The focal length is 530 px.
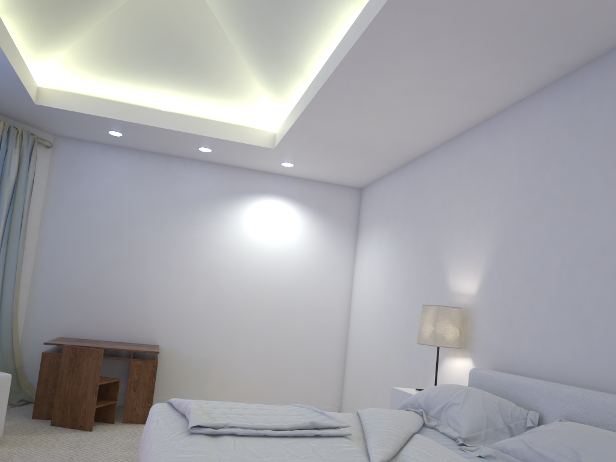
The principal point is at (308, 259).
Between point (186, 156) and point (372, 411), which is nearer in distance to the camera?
point (372, 411)

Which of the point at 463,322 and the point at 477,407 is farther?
the point at 463,322

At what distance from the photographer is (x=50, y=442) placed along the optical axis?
11.8 ft

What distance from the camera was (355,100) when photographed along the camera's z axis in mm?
3605

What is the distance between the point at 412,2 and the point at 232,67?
7.54 ft

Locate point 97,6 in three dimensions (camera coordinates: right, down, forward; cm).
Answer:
(-152, -182, 384)

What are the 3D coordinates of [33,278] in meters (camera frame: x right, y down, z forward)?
(-2.56, 0.18, 4.97)

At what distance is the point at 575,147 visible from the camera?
2.84m

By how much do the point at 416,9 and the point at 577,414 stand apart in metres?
2.00

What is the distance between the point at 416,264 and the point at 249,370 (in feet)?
6.94

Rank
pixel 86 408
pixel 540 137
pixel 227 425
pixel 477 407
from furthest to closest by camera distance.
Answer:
pixel 86 408 → pixel 540 137 → pixel 477 407 → pixel 227 425

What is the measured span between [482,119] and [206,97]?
2.34 metres

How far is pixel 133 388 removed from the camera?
442cm

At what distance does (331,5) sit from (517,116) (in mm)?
1348

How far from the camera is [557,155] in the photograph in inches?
117

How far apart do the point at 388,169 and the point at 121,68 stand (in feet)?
8.25

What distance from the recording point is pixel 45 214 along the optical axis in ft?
16.6

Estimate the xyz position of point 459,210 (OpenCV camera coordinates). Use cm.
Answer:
(111, -36, 389)

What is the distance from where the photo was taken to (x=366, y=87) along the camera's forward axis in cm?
340

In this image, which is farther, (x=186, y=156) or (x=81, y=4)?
(x=186, y=156)

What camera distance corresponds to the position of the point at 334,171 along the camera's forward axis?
17.6ft

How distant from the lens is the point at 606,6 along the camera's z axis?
235 cm

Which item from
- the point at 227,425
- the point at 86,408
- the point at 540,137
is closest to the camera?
the point at 227,425
